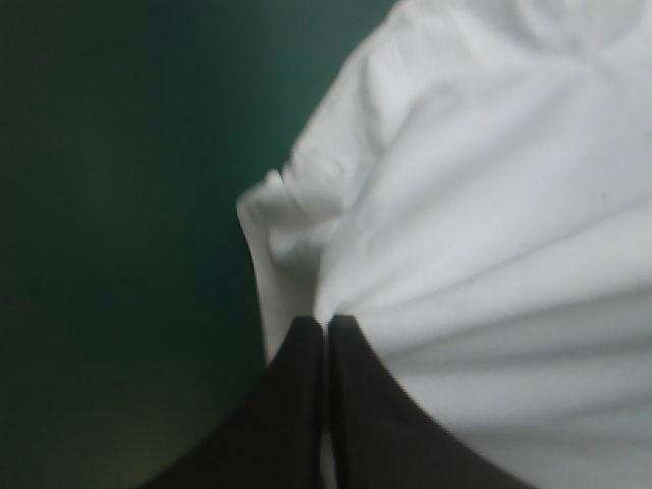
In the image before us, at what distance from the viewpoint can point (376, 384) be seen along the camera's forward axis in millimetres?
85

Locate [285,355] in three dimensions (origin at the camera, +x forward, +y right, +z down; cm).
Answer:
(9.7, -0.7, 2.6)

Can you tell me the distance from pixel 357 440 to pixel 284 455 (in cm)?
1.0

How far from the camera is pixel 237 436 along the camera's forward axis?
0.07m

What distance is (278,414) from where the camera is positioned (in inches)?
3.02

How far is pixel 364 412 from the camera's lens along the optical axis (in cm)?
7.7

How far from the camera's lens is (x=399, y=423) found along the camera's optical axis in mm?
74

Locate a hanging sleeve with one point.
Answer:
(280,219)

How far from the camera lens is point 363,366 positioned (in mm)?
91

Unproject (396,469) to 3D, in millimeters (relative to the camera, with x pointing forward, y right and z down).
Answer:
(62, 9, 30)

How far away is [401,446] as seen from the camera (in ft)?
0.22

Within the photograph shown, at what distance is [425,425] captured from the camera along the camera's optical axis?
7.4 cm
